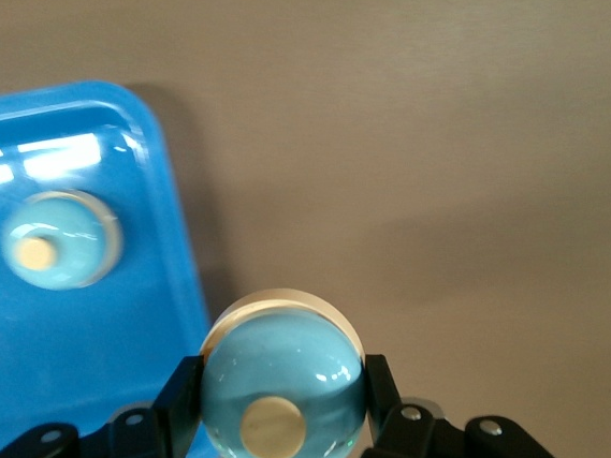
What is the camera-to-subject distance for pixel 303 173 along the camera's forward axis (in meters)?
0.28

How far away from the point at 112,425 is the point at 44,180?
215 millimetres

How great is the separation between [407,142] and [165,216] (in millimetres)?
160

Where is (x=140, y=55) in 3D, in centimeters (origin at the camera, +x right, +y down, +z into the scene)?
(-10.3, -10.9, 25.8)

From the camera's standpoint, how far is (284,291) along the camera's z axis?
0.16m

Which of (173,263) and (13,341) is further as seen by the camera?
(13,341)

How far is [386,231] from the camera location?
0.29 m

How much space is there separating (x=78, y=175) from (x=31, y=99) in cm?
5.6

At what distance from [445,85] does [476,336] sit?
18.0 centimetres

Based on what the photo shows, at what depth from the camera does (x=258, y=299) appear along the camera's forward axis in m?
0.15

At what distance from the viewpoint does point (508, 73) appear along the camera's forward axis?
0.870 feet

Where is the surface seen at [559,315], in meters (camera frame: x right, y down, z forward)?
(0.188, 0.064, 0.303)

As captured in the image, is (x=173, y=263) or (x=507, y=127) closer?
(x=173, y=263)

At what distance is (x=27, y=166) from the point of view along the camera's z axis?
267 millimetres

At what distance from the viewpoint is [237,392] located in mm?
126

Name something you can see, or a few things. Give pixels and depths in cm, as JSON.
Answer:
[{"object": "pale blue bell", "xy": [282, 393], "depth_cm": 12.4}]

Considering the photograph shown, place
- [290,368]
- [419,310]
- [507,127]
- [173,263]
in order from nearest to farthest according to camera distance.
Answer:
[290,368], [173,263], [507,127], [419,310]

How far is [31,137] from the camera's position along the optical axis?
262 millimetres
